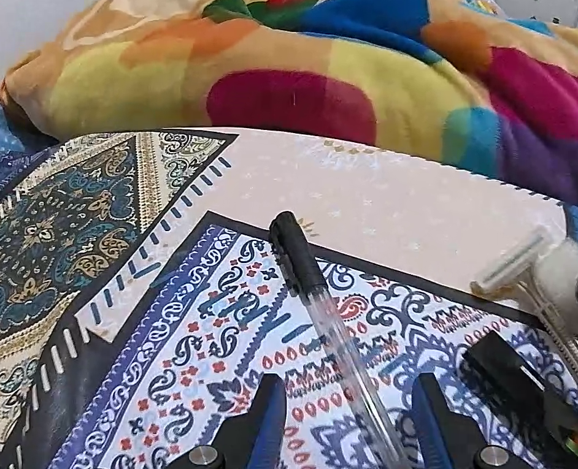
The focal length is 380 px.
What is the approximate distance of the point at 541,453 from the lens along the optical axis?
3.86 inches

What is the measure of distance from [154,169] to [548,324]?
24.6cm

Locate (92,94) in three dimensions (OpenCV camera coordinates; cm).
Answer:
(-20.5, -14.9, 33.2)

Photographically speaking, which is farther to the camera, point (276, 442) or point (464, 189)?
point (464, 189)

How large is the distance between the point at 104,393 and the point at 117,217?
11.1 cm

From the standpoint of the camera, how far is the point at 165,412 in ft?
0.411

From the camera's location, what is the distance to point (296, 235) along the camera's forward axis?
17.6cm

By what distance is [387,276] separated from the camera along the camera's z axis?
0.163m

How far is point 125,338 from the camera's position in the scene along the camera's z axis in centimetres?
15.0

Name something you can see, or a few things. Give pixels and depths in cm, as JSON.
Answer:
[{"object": "patterned bedspread", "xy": [116, 274], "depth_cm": 17.7}, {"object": "pale disposable razor", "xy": [551, 317], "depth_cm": 13.1}]

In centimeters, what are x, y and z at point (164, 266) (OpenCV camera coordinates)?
(-6.1, 1.4, 17.7)

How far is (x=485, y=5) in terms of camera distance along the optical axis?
659 mm

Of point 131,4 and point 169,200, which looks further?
point 131,4

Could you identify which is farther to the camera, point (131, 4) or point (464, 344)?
point (131, 4)

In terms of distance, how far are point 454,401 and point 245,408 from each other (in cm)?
7.8

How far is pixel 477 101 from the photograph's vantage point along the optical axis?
0.858 feet

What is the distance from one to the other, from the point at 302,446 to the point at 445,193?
0.156m

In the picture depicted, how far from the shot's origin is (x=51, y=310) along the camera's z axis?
0.164 metres
